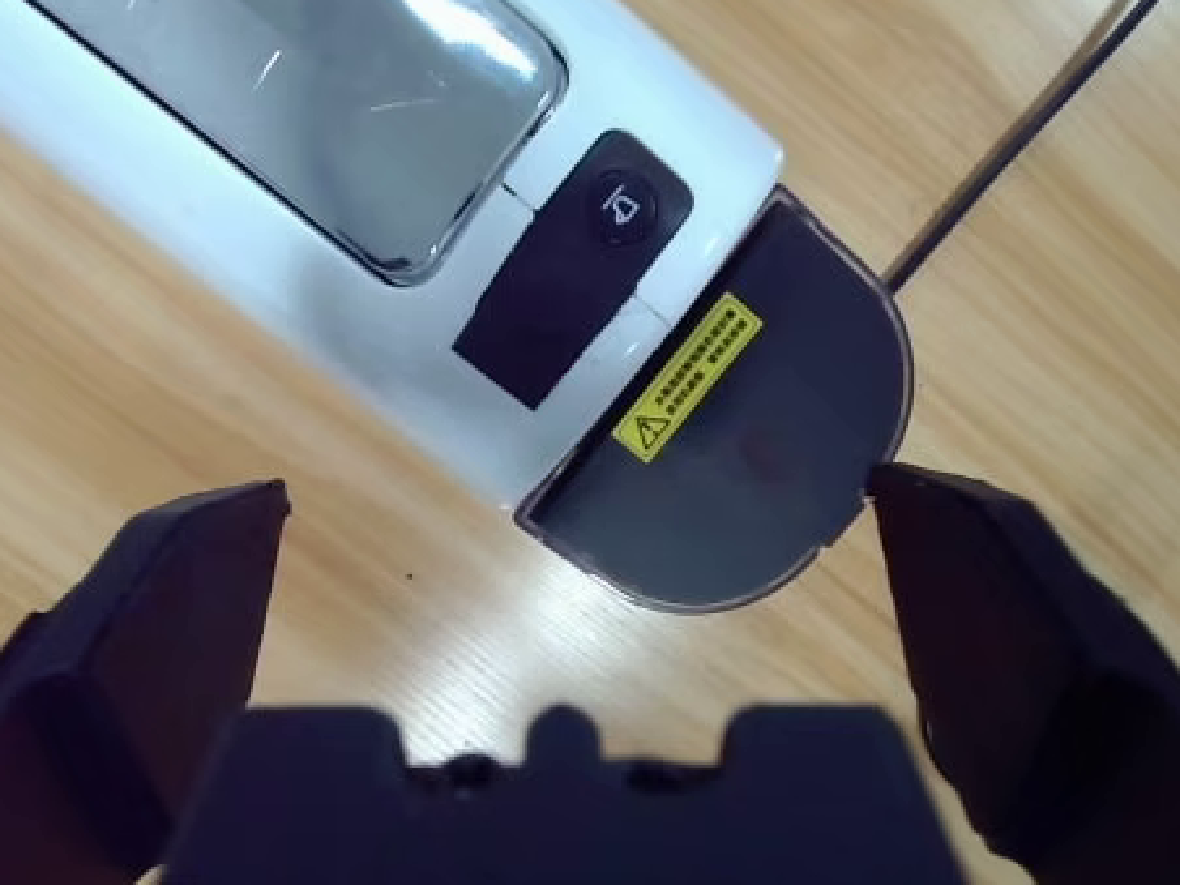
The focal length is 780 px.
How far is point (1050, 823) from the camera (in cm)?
7.9
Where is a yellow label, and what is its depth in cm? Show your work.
Pixel: (687, 377)
Edge pixels: (628, 451), (745, 308)
Apparent size = √((745 - 628)² + (451 - 308)²) = 185 px
True size ≈ 4.6 cm
Distance from the camera = focal length × true size / apparent size = 780 × 4.6 / 185 = 19.4 cm
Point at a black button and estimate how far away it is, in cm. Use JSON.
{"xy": [625, 202], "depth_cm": 13.6}
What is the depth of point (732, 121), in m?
0.15
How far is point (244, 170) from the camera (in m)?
0.14
